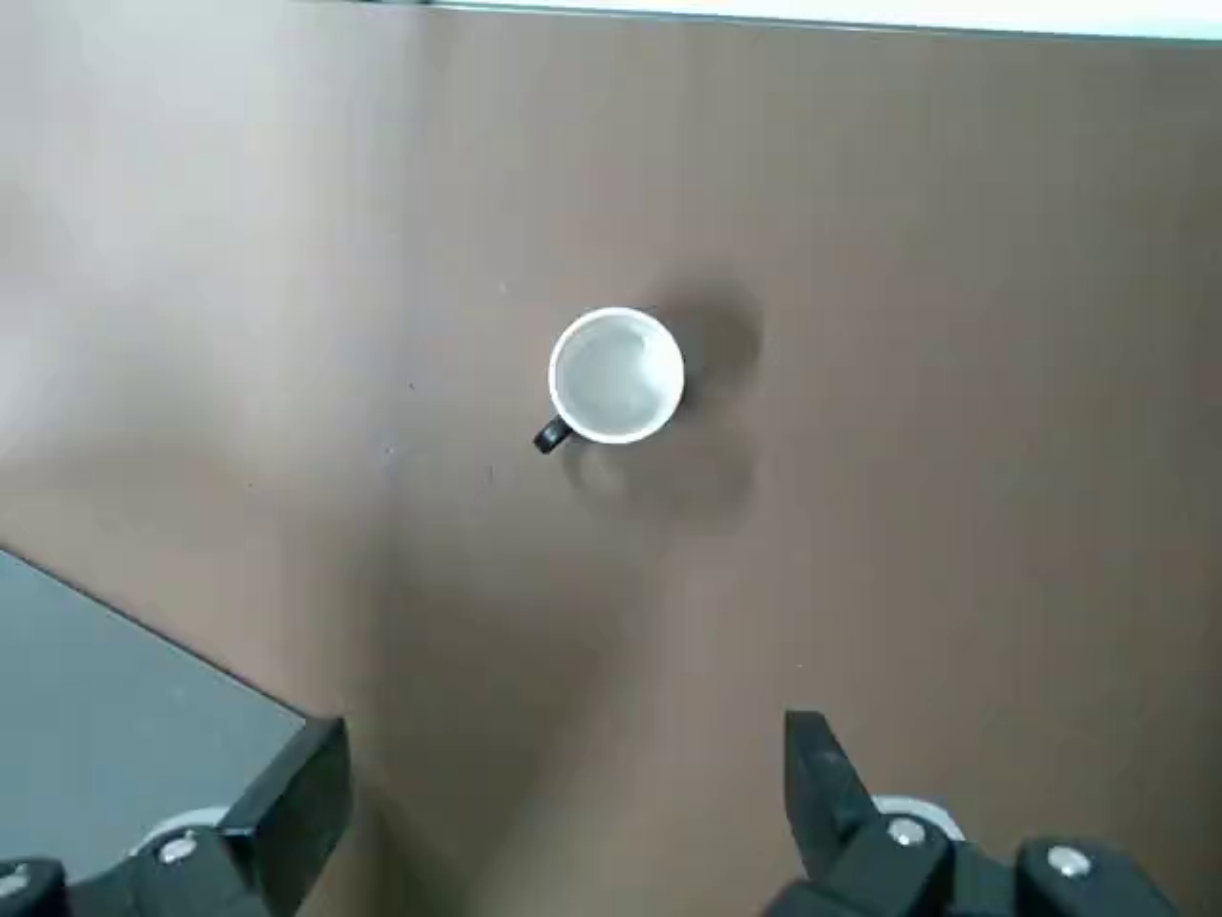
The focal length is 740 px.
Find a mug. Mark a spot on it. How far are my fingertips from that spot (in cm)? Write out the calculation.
Where the fingertips would meet: pixel (572, 720), depth ≈ 15.6 cm
Mug: pixel (617, 375), depth ≈ 59.7 cm
Forward = object depth - fingertip depth = 59.7 - 15.6 = 44.1 cm
Right of the fingertips ≈ 1.2 cm
Down from the fingertips ≈ -12.4 cm
Straight-line distance = √(forward² + right² + down²) = √(44.1² + 1.2² + (-12.4)²) = 45.8 cm
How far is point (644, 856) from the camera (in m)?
0.630
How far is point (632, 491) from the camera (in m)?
0.611
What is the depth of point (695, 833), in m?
0.630
